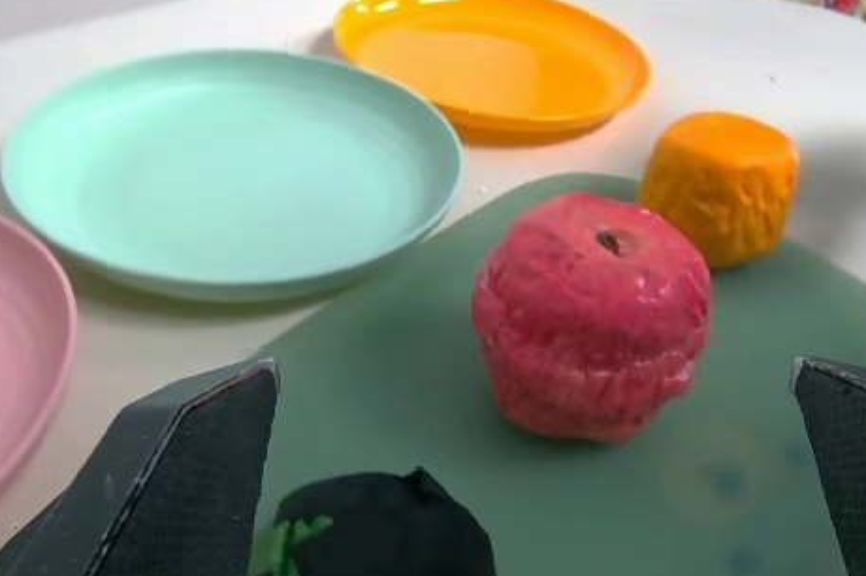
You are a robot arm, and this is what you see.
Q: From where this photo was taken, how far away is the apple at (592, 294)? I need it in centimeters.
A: That's 20.9 centimeters.
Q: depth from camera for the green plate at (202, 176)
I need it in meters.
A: The depth is 0.340 meters.
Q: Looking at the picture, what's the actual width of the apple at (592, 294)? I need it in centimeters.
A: Close to 7.2 centimeters.
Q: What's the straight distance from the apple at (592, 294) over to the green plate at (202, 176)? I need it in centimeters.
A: Straight line: 21.2 centimeters.
